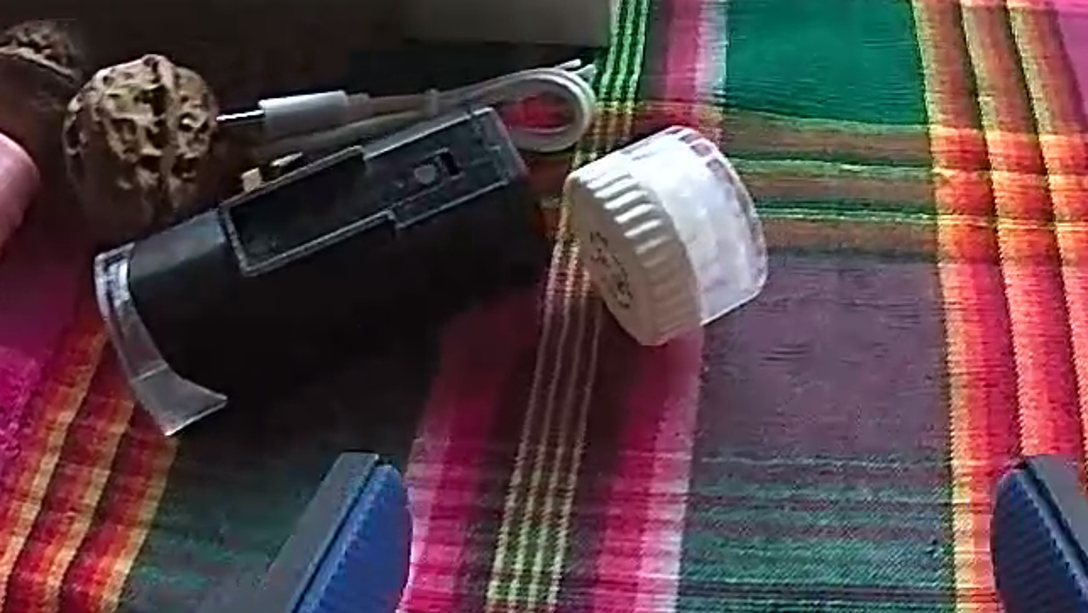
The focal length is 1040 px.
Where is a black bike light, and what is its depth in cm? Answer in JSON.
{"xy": [393, 229], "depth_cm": 14.1}
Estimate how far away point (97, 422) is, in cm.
14.1
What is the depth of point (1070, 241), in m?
0.17
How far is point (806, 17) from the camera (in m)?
0.20
